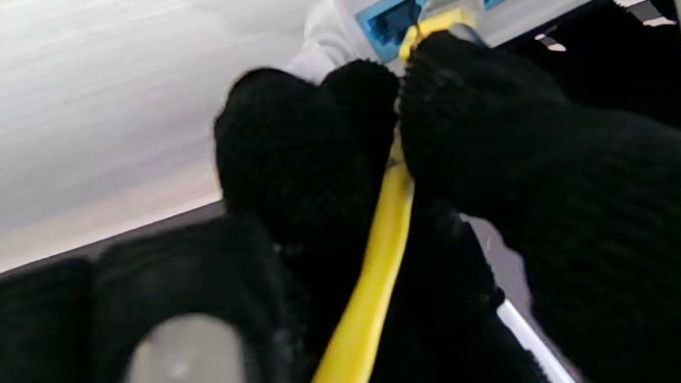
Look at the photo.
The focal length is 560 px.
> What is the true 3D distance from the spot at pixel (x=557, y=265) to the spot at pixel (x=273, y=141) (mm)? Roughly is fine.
Straight line: 49 millimetres.
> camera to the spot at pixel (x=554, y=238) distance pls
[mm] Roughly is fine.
66 millimetres or so.
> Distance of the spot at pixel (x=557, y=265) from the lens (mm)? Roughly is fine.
65 millimetres, roughly.
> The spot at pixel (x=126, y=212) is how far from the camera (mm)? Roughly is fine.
Close to 413 millimetres.
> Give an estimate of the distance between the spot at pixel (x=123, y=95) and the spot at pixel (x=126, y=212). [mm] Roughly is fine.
I'd say 178 millimetres.
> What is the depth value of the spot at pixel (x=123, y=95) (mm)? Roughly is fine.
Close to 254 millimetres.
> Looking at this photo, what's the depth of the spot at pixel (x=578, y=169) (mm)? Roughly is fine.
About 66 millimetres.
